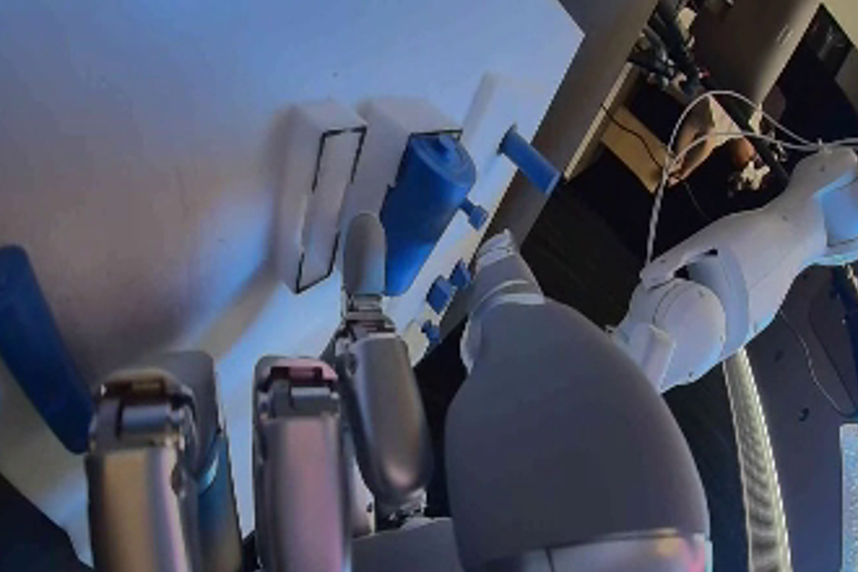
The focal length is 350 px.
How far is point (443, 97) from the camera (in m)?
0.15
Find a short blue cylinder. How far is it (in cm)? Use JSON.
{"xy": [438, 172], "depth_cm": 12.0}
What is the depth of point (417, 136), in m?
0.12
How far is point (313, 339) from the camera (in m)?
0.18
